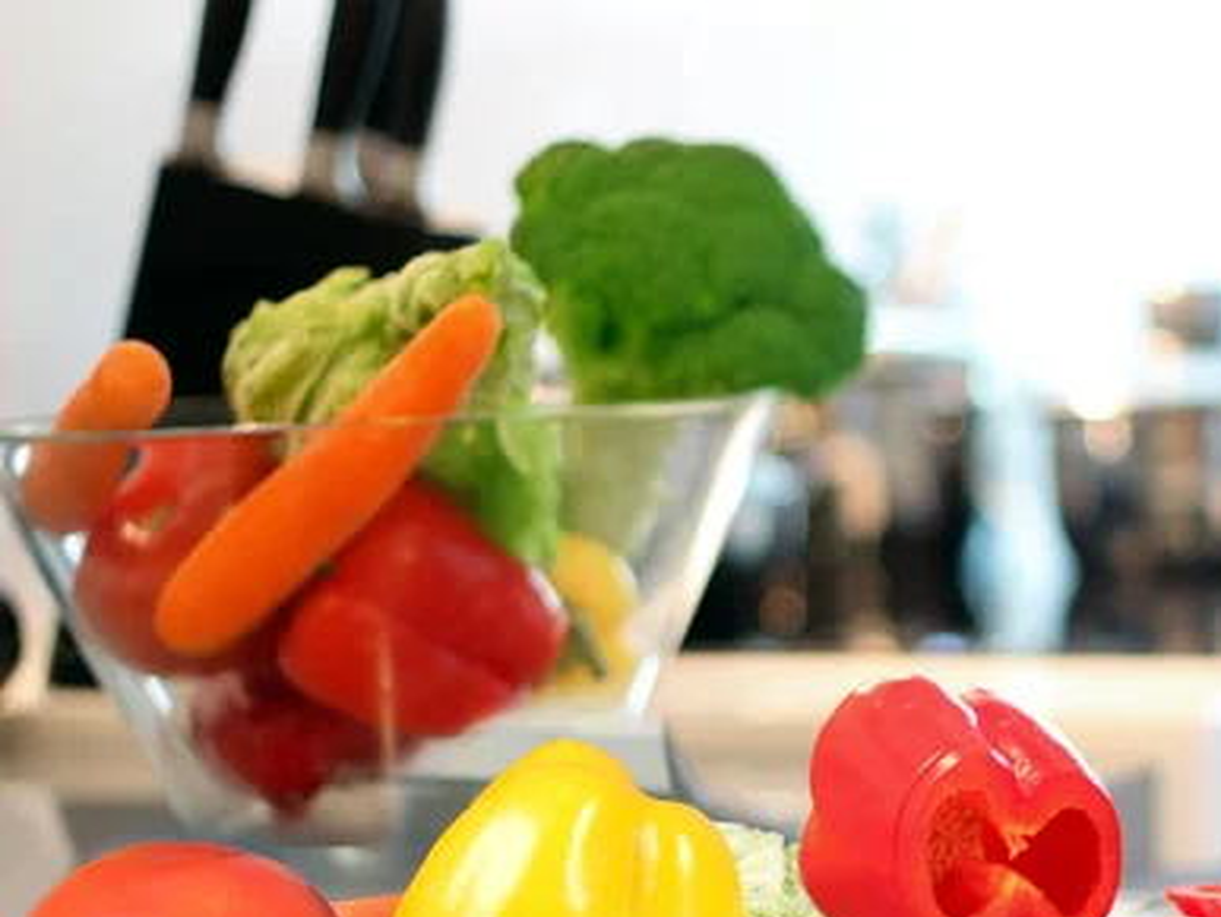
Is the carrot at (327, 488) or is the knife block the farther one from the camera?
A. the carrot
B. the knife block
=> B
the broccoli floret further from lens than the spot at (672, 842)
A. Yes
B. No
=> A
Ranking the spot at (899, 431) and the spot at (400, 583) by distance from the camera, which comes out farther?
A. the spot at (400, 583)
B. the spot at (899, 431)
=> B
Guess how far the spot at (1168, 535) is from the lens.
A. 1.1 meters
B. 3.4 meters
C. 2.3 meters
D. 1.6 meters
=> C
